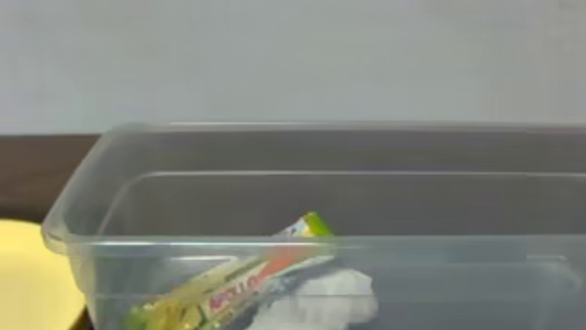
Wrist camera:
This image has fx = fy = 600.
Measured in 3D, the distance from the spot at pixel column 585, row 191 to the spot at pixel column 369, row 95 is 27.2cm.
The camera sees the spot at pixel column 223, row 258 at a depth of 26.5cm.
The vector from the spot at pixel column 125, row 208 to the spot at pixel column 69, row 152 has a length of 27.3cm.
